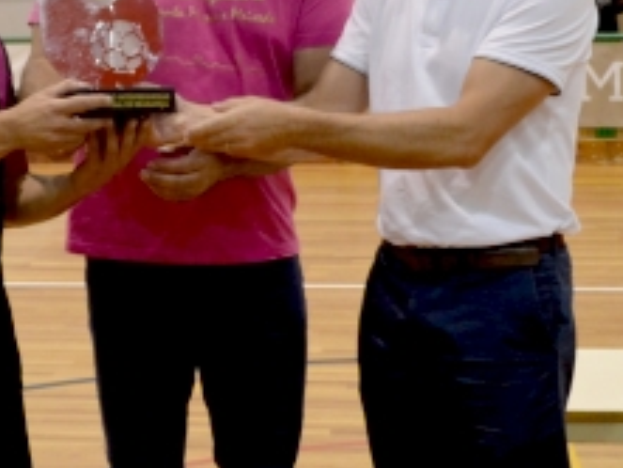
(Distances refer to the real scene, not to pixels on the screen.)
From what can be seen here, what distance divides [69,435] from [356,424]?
3.32 feet

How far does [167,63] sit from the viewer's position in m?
3.58

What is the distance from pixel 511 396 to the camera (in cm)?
316

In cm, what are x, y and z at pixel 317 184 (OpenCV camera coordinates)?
(4, -38, 1449)

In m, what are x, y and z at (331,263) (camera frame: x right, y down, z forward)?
(0.10, 0.16, 10.06)

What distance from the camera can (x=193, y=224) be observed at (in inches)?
141

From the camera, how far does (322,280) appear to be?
31.0 ft

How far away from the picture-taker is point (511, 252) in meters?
3.17

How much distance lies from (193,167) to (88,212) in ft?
1.69

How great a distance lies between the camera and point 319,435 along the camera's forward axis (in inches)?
251

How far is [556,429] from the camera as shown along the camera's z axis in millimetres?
3198

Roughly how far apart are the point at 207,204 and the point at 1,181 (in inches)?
19.1

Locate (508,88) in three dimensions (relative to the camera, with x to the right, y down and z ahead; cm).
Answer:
(32, -23, 307)

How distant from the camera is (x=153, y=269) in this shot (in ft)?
11.8

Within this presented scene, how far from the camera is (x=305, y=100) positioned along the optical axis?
136 inches

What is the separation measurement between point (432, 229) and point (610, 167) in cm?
1232
